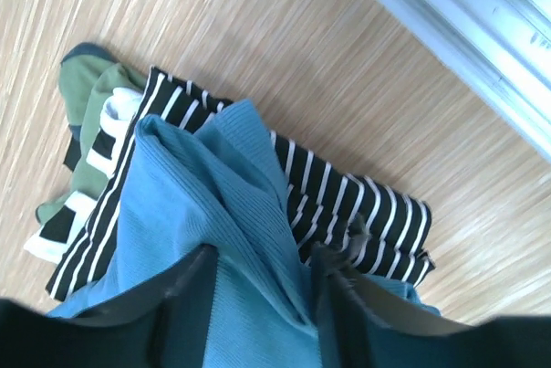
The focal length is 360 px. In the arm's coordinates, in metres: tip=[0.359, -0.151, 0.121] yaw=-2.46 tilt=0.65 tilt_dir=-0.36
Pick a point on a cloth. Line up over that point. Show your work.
Cloth: pixel (398, 217)
Spot straight below the gripper: (262, 250)
Gap right in the picture ≈ 0.052 m
Gap up in the picture ≈ 0.002 m
Picture right, in the arm's axes = (cos(yaw), sin(yaw)) = (cos(-2.46), sin(-2.46)) = (-0.777, -0.630)
Picture up, in the arm's axes = (-sin(yaw), cos(yaw)) = (0.630, -0.777)
Move = gap right × picture right + gap up × picture up = 0.052 × (-0.777, -0.630) + 0.002 × (0.630, -0.777) = (-0.039, -0.034) m
New position = tip + move = (0.359, -0.151) + (-0.039, -0.034) = (0.320, -0.185) m
Length of the move = √((-0.039)² + (-0.034)²) = 0.052 m
Already lined up (within 0.02 m)? 0.052 ≥ 0.02, so no
